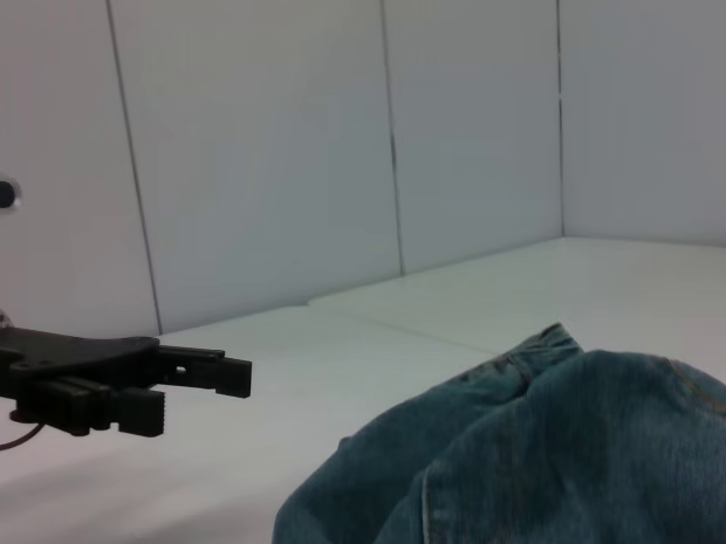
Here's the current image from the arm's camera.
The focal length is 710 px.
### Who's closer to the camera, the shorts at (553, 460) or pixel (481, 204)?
shorts at (553, 460)

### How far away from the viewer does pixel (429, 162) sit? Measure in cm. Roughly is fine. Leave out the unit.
111

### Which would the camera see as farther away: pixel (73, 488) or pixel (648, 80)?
pixel (648, 80)

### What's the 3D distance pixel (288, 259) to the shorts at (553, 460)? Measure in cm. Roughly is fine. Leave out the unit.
70

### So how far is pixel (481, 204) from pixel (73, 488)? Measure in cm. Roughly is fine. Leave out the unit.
84

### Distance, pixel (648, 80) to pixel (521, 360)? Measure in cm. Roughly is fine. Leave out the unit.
88

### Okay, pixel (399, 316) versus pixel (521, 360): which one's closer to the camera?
pixel (521, 360)

